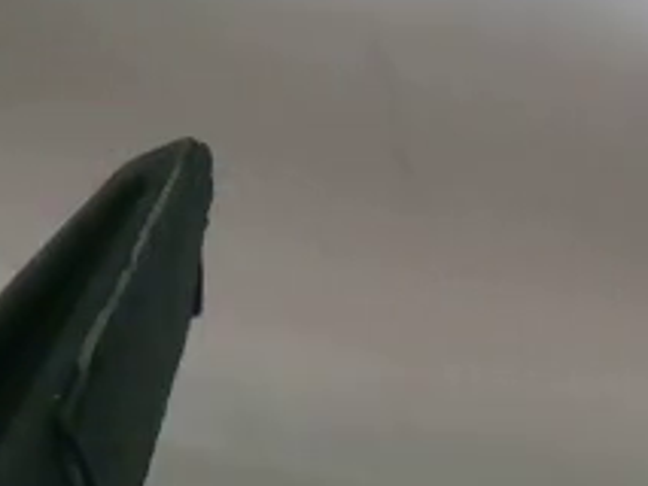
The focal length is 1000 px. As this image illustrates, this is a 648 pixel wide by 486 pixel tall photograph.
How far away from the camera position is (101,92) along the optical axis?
289mm

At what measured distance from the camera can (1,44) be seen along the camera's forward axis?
29.0cm

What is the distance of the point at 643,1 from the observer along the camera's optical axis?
0.822 ft

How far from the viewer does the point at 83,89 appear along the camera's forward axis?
0.29 metres

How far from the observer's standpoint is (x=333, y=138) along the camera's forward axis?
10.93 inches

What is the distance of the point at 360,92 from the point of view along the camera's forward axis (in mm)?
276

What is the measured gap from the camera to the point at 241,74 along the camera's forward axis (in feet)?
0.92

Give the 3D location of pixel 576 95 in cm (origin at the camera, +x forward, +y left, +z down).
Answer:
(26.4, -6.9, -4.0)

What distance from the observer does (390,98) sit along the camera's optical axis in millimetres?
275

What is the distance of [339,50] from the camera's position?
0.27 meters
